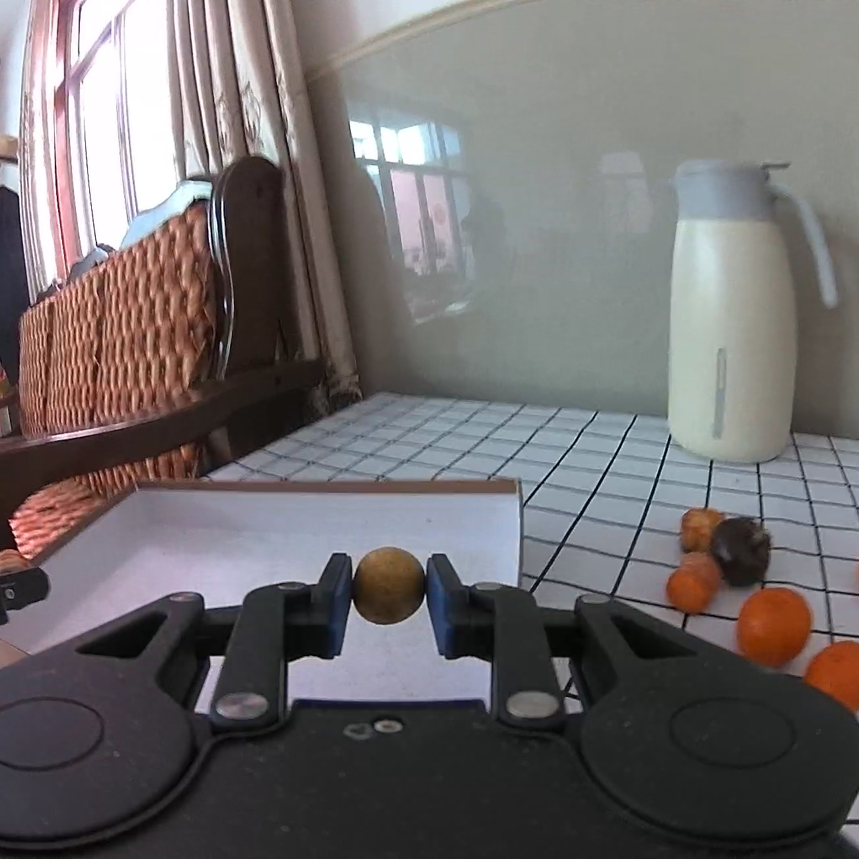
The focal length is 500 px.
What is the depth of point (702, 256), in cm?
33.4
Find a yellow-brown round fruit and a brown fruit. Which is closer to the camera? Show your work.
Yellow-brown round fruit: pixel (388, 579), depth: about 12.0 cm
Brown fruit: pixel (696, 526), depth: about 26.6 cm
Compare the depths: 12.0 < 26.6
Answer: yellow-brown round fruit
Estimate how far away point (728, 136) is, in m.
0.352
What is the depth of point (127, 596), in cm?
31.3
